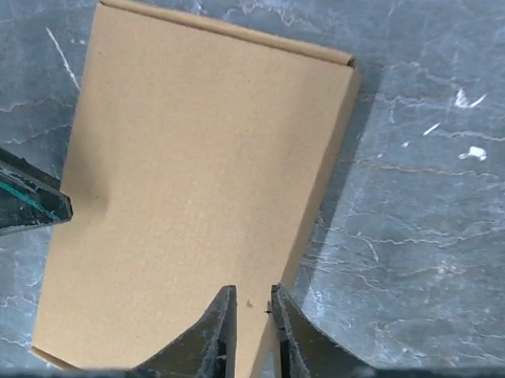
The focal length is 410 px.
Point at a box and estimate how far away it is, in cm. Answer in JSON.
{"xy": [209, 128], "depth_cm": 18.9}
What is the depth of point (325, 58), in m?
0.176
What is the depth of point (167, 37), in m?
0.189
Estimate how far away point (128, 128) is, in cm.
20.2
